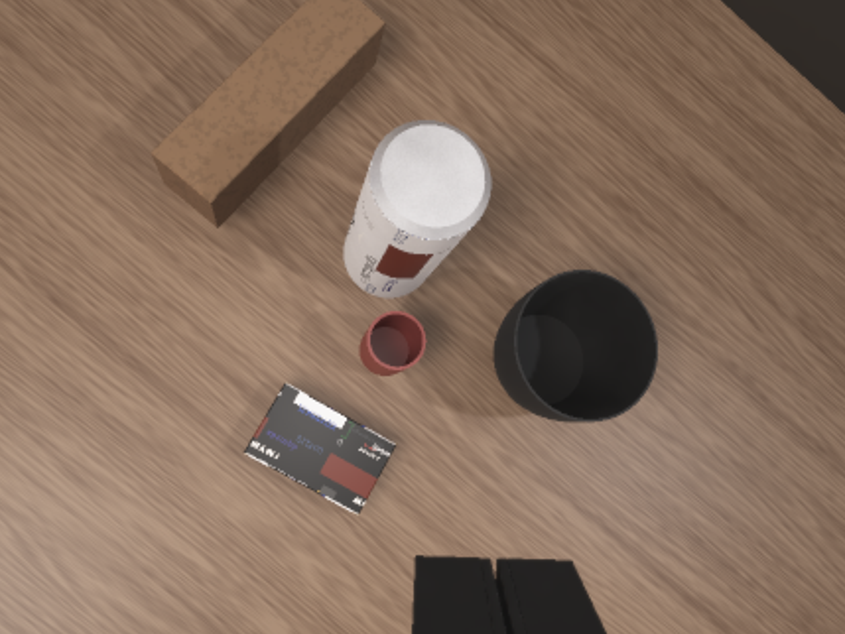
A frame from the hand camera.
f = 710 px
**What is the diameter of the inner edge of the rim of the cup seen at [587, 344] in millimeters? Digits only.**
77

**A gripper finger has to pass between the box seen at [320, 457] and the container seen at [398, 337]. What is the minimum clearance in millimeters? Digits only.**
30

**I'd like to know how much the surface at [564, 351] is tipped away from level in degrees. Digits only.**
0

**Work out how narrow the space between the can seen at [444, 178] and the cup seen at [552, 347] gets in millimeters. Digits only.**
46

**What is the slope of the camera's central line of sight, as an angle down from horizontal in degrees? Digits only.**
75

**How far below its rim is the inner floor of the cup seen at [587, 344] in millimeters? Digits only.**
69

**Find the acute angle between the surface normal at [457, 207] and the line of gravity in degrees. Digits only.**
1

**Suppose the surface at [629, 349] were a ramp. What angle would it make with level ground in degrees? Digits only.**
85

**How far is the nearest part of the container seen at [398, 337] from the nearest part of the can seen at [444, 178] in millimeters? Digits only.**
15

